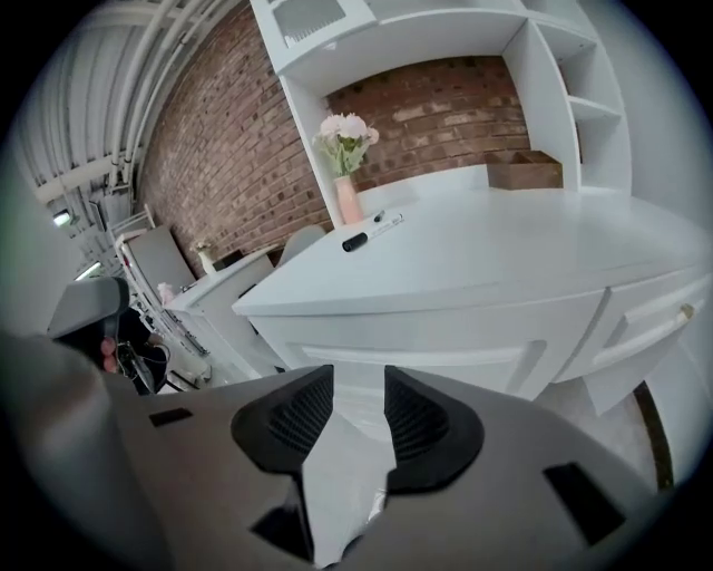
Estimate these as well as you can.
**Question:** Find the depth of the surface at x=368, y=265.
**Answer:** Roughly 17.4 cm

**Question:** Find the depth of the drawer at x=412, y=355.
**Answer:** Roughly 14.9 cm

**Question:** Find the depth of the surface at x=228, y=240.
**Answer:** Roughly 109.7 cm

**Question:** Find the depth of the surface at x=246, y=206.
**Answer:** Roughly 89.0 cm

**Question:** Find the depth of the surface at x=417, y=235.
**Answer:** Roughly 21.0 cm

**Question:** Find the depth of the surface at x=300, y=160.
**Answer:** Roughly 67.1 cm

